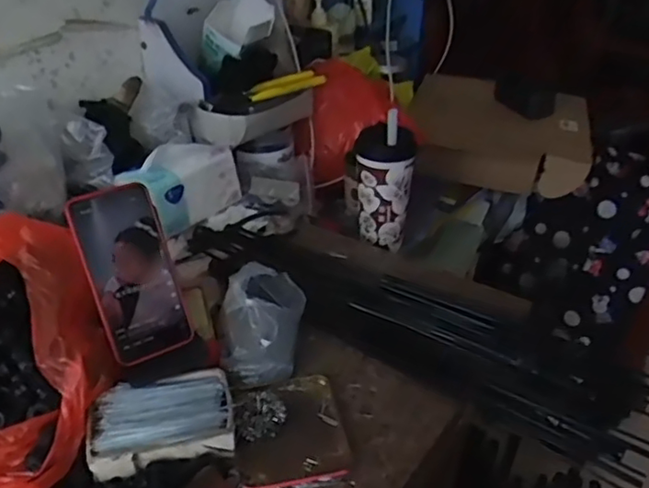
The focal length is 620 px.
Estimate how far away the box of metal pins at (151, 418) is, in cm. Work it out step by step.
Opposite edges: (86, 439), (233, 412)
Physical size across the line of sight ≈ 13.8 cm
Apparent size = √((233 - 86)² + (439 - 412)²) = 149 px
Depth = focal length × physical size / apparent size = 620 × 13.8 / 149 = 57.4 cm
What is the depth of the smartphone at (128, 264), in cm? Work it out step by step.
Opposite edges: (103, 189), (159, 354)
Physical size across the line of sight ≈ 16.4 cm
Apparent size = √((159 - 103)² + (354 - 189)²) = 174 px
Depth = focal length × physical size / apparent size = 620 × 16.4 / 174 = 58.4 cm
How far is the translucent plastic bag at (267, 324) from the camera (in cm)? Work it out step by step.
Opposite edges: (270, 267), (248, 387)
Physical size across the line of sight ≈ 13.1 cm
Apparent size = √((270 - 248)² + (387 - 267)²) = 122 px
Depth = focal length × physical size / apparent size = 620 × 13.1 / 122 = 66.6 cm
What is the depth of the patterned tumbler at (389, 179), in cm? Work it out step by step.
Opposite edges: (392, 107), (371, 243)
Physical size across the line of sight ≈ 20.0 cm
Apparent size = √((392 - 371)² + (243 - 107)²) = 138 px
Depth = focal length × physical size / apparent size = 620 × 20.0 / 138 = 89.9 cm
